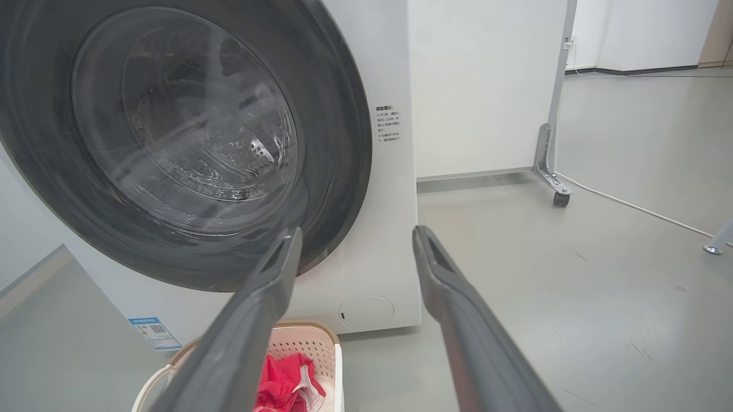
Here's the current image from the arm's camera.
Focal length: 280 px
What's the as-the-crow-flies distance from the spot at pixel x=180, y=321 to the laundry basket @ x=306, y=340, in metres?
about 0.270 metres
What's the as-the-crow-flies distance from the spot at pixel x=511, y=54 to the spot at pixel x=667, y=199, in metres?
about 0.694 metres
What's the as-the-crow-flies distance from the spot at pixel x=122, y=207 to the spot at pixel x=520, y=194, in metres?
about 1.139 metres
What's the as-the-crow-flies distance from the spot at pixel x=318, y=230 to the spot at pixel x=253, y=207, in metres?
about 0.108 metres
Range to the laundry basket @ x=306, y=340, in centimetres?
about 50.4 centimetres
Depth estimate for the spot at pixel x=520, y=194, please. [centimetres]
about 104.8 centimetres
